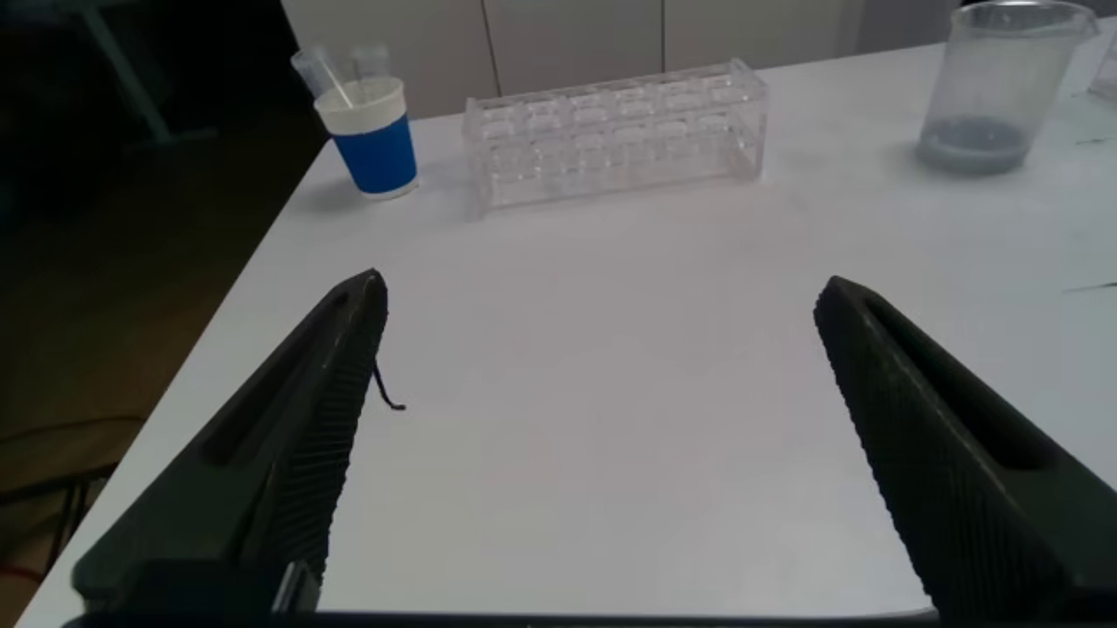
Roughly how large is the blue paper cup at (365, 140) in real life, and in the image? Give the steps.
Actual size ≈ 10.1 cm
Edge pixels: (356, 83), (375, 198)
Size in pixels = sqrt((375 - 356)^2 + (198 - 83)^2) = 117 px
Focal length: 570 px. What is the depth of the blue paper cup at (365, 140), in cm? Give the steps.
Depth = focal length * actual size / size in pixels = 570 * 10.1 / 117 = 49.2 cm
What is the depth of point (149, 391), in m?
1.556
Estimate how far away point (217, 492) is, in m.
0.068
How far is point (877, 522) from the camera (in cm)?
24.4
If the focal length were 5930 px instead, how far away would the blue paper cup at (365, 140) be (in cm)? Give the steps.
Depth = focal length * actual size / size in pixels = 5930 * 10.1 / 117 = 511.9 cm
